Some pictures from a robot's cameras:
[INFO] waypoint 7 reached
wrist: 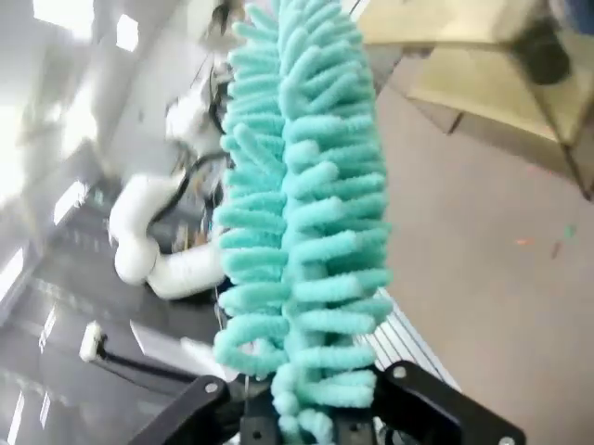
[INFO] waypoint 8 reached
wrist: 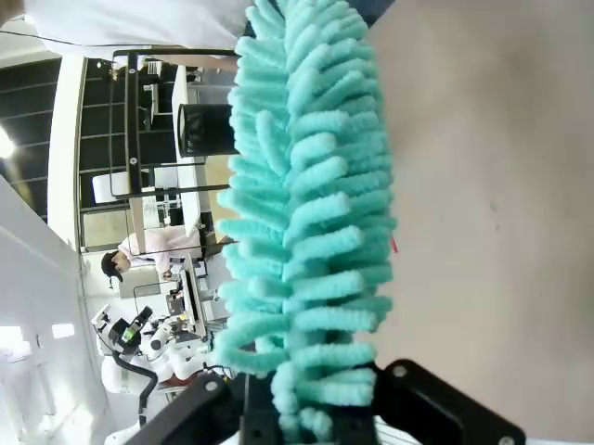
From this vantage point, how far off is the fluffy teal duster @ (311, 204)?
Roughly 0.1 metres from the viewpoint.
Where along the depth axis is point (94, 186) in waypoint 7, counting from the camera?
Point (94, 186) in waypoint 7 sits about 4.6 metres away.
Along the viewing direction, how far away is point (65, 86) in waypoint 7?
Approximately 2.4 metres.
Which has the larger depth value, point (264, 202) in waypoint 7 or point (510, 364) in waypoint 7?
Probably point (510, 364) in waypoint 7.
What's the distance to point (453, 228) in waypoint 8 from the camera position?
Its depth is about 0.4 metres.
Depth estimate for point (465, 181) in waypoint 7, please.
0.6 metres or so.
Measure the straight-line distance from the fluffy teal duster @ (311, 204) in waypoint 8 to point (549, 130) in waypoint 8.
0.3 metres
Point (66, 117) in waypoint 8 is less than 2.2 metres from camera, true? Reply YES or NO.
NO.
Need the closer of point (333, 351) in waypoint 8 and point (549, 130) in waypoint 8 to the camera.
Looks like point (333, 351) in waypoint 8.
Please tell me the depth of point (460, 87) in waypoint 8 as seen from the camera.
Roughly 0.3 metres.
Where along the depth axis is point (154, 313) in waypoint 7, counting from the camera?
Around 3.7 metres.
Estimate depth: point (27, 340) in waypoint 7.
It's about 2.4 metres away.
